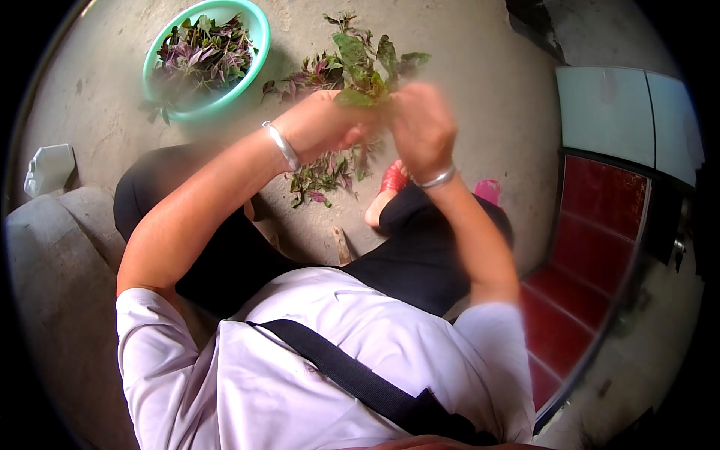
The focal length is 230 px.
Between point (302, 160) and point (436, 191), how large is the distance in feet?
0.530

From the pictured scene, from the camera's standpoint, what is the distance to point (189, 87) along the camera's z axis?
37.6 centimetres

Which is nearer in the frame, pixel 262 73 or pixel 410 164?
pixel 410 164

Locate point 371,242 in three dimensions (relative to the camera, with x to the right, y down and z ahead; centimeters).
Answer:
(4.3, 6.5, 76.4)

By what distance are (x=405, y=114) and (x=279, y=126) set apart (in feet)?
0.426

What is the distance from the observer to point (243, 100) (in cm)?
50.8

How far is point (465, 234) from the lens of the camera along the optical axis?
0.925 feet

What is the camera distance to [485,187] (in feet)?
2.744

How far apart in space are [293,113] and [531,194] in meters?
1.323

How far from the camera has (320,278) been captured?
1.055 feet

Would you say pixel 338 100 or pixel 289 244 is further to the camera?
pixel 289 244

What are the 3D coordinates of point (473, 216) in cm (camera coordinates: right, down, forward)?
(14.9, -0.8, 27.3)

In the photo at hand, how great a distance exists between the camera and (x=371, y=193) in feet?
2.388

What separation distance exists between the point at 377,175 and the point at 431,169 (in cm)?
48.0

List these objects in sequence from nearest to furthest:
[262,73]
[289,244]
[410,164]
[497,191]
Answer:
[410,164] → [262,73] → [289,244] → [497,191]

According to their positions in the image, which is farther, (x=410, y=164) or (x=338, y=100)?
(x=410, y=164)

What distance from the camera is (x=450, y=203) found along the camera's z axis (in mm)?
265

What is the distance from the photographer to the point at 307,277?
1.068ft

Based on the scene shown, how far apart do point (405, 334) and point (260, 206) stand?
552mm

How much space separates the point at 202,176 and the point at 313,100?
12.4 cm

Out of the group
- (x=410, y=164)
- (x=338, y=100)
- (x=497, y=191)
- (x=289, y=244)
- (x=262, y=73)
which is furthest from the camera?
(x=497, y=191)

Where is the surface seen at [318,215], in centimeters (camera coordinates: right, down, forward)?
(-11.9, -2.1, 68.6)

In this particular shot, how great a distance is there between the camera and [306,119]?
18.4cm
